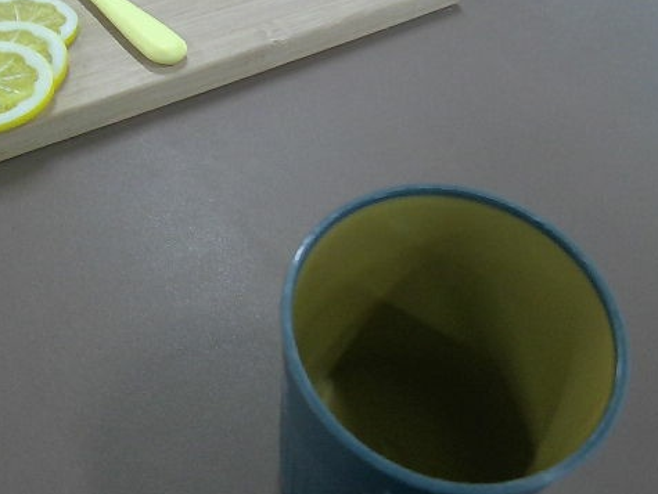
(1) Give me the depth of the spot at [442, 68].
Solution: 37.5 cm
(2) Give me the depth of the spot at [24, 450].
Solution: 21.8 cm
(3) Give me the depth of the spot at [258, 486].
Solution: 21.8 cm
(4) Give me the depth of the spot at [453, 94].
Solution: 36.0 cm
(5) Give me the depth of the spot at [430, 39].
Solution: 39.2 cm
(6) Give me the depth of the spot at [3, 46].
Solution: 30.4 cm
